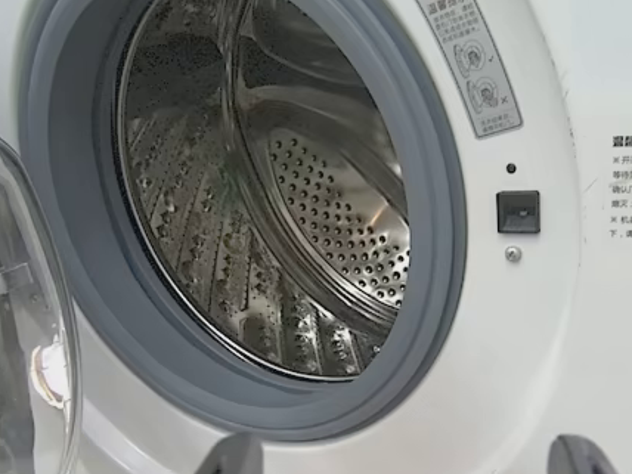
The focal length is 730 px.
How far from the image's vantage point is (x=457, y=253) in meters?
0.378

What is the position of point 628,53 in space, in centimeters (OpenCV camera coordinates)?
(12.5, -7.3, 29.2)

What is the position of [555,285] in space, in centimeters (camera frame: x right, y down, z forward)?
(11.8, 2.4, 35.2)

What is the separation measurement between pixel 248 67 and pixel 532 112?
1.429 feet

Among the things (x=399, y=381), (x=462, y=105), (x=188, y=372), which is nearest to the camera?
(x=462, y=105)

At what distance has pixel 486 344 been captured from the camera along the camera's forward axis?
0.384 meters

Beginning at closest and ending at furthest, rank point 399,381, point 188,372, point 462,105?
1. point 462,105
2. point 399,381
3. point 188,372

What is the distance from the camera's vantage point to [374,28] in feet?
1.182

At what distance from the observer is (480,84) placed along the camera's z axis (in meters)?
0.344

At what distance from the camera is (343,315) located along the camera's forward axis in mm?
761

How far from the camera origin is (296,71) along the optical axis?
711 millimetres

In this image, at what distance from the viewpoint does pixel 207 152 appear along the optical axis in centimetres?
72.5

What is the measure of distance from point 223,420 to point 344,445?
9.7 centimetres

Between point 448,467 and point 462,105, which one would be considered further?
point 448,467

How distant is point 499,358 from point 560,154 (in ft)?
0.381

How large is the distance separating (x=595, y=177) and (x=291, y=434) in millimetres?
272

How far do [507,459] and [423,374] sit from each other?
0.226ft

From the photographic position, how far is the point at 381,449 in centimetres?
44.7

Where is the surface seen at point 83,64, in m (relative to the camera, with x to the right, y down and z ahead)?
(-0.149, -0.109, 0.495)

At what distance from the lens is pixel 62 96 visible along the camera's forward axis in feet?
1.624

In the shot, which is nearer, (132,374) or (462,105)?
(462,105)

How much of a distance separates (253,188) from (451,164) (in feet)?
1.389
